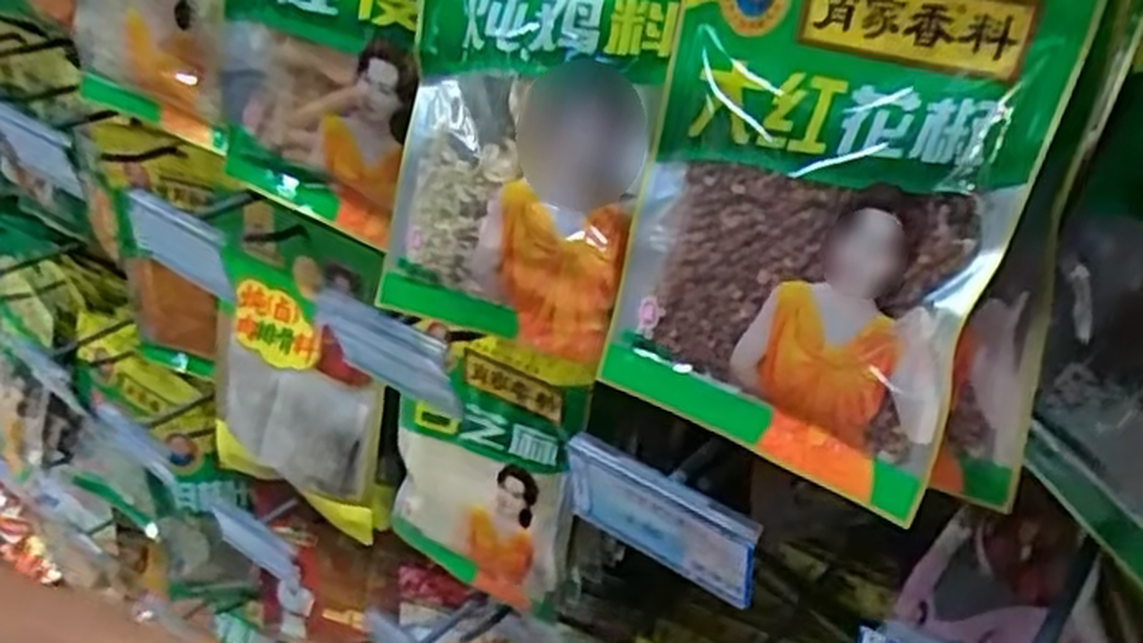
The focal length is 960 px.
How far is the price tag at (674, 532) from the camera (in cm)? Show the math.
Opposite edges: (568, 467), (753, 569)
Actual size ≈ 8.2 cm
Size in pixels = √((753 − 568)² + (569 − 467)²) = 211 px
Distance from the camera = focal length × actual size ÷ size in pixels = 960 × 8.2 ÷ 211 = 37.3 cm
